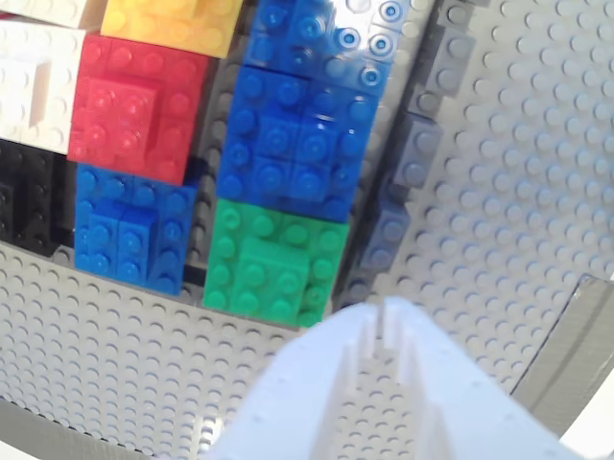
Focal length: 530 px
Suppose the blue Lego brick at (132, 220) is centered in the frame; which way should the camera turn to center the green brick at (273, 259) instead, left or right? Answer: Right
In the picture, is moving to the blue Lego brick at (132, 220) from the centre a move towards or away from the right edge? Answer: Away from
